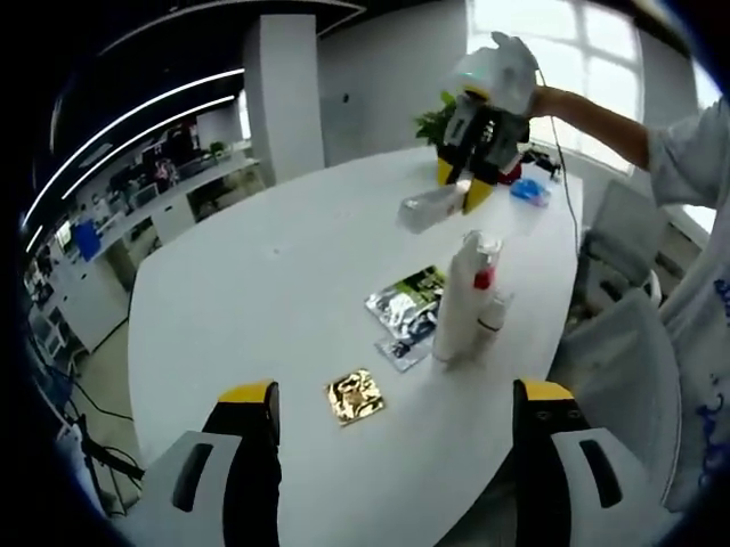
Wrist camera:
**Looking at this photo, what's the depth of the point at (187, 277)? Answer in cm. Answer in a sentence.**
The z-distance from the camera to the point at (187, 277) is 47.4 centimeters.

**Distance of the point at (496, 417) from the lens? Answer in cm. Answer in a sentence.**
Seen from the camera, the point at (496, 417) lies at a depth of 23.9 centimeters.

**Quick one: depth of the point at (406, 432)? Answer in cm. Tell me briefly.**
The point at (406, 432) is at a depth of 23.8 centimeters.

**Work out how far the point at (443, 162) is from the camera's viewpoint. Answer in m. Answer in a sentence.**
From where the picture was taken, the point at (443, 162) is about 0.246 meters away.

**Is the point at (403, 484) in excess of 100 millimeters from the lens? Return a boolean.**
True

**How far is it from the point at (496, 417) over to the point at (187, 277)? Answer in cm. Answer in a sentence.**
A string stretched from the point at (496, 417) to the point at (187, 277) would measure 72.4 centimeters.

